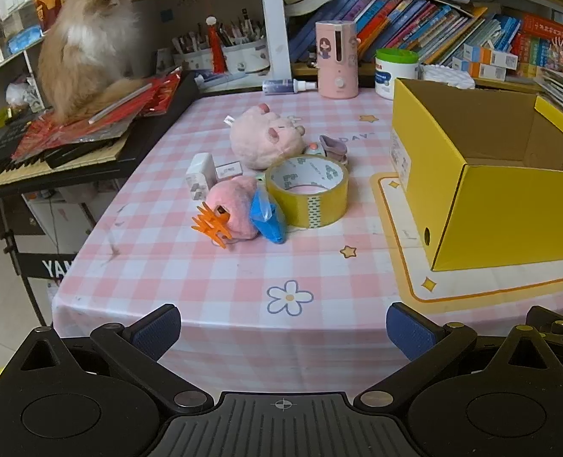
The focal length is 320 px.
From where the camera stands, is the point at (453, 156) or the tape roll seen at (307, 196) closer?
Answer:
point at (453, 156)
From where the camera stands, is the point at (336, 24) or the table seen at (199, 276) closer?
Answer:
table seen at (199, 276)
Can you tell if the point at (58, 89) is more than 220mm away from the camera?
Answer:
yes
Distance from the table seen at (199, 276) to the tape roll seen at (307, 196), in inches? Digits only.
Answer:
5.1
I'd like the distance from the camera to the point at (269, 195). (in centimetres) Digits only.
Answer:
31.3
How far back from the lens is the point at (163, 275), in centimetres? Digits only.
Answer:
30.4
